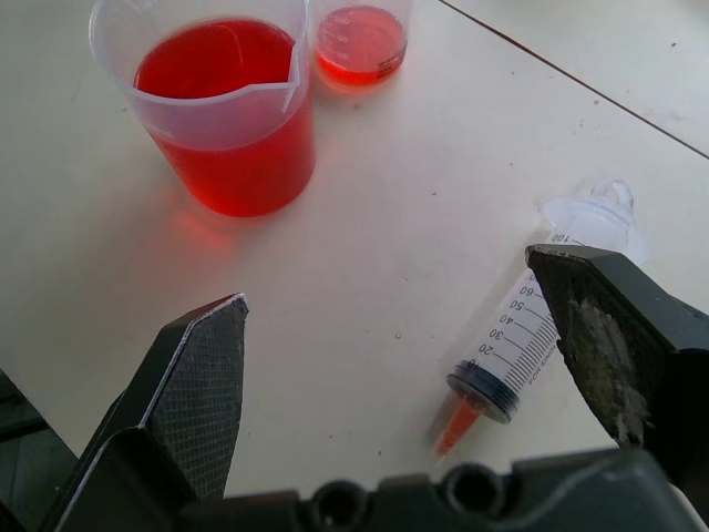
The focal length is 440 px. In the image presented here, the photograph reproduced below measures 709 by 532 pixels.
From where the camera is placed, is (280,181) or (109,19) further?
(280,181)

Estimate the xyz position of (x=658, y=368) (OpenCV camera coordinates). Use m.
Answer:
(0.043, 0.014, 0.061)

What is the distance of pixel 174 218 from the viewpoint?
24.5cm

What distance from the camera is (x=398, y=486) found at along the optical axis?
0.177 ft

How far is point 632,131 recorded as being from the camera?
29.1 cm

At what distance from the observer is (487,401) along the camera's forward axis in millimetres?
204

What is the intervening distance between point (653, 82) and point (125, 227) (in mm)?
360

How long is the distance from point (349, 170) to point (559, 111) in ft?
0.495

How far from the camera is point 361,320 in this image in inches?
9.14

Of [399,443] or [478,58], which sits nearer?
[399,443]

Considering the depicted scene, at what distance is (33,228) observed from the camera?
0.780ft

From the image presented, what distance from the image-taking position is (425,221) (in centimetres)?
25.5

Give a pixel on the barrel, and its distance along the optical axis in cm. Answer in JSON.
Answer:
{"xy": [517, 341], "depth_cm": 22.1}

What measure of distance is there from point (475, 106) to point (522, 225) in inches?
3.43

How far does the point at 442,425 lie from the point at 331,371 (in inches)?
2.39

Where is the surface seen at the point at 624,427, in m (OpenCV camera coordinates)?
(0.044, 0.026, 0.069)

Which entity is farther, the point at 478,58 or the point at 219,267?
the point at 478,58

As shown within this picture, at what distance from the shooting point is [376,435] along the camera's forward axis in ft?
0.700
